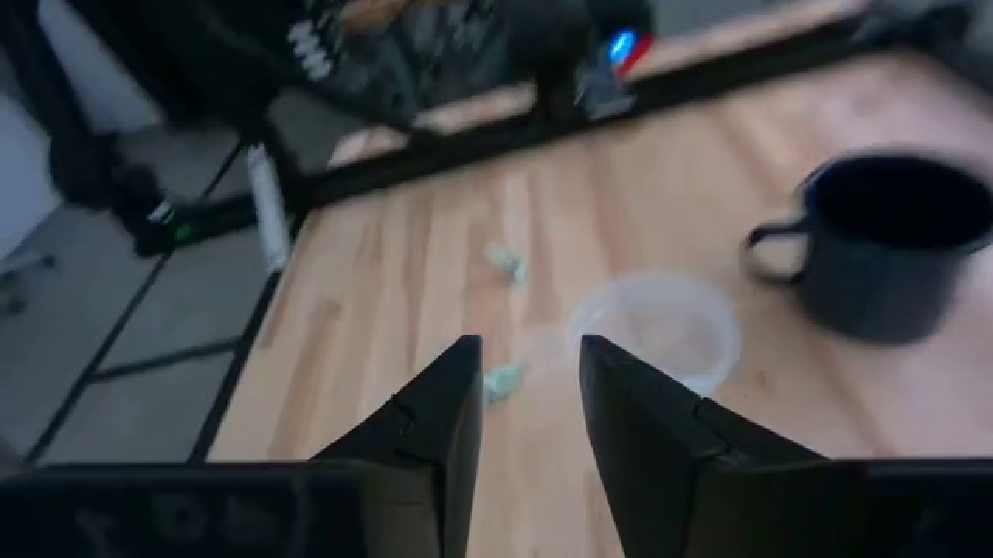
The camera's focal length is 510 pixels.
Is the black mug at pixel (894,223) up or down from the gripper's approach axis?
Down
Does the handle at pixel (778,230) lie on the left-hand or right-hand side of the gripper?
Right
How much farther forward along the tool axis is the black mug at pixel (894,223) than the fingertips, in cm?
23.5 cm
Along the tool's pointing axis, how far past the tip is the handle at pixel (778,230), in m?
0.230 m
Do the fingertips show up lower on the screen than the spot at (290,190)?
Yes
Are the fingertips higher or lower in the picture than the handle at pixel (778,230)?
Lower
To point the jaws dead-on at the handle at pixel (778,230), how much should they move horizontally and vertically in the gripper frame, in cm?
Right by 17.8 cm, down by 3.1 cm
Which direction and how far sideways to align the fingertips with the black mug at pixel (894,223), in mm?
Right by 260 mm
